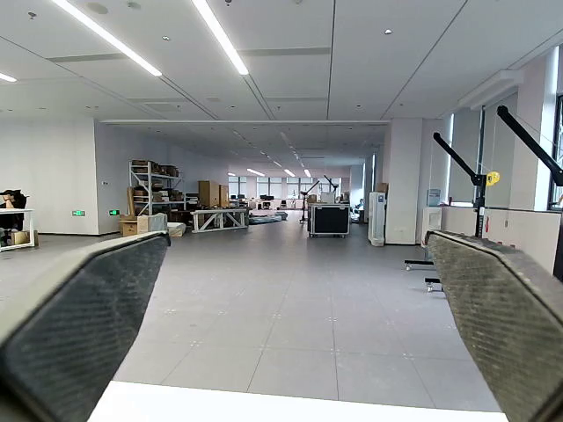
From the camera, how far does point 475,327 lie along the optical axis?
71 millimetres

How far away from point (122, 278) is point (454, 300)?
0.094 m

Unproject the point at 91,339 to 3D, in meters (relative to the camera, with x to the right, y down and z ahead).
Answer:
(-0.045, 0.026, 0.060)

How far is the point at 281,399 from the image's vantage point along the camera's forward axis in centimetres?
42.4

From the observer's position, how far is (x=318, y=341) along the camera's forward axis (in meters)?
2.047

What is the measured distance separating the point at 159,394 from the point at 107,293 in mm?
483

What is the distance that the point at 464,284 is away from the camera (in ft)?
0.248

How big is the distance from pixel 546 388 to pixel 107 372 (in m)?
0.095

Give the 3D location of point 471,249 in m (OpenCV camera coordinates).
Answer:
(0.049, 0.007, 0.073)

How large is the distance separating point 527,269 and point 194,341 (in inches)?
90.14

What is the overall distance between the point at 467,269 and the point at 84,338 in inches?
3.76

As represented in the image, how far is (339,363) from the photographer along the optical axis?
1791mm

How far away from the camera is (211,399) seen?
1.391 ft

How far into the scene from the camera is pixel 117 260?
6.8 centimetres

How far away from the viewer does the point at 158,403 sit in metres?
0.416

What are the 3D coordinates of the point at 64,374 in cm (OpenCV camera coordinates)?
(-4.5, 3.0, 5.3)

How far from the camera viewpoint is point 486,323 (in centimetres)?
6.7

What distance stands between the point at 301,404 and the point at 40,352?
451mm
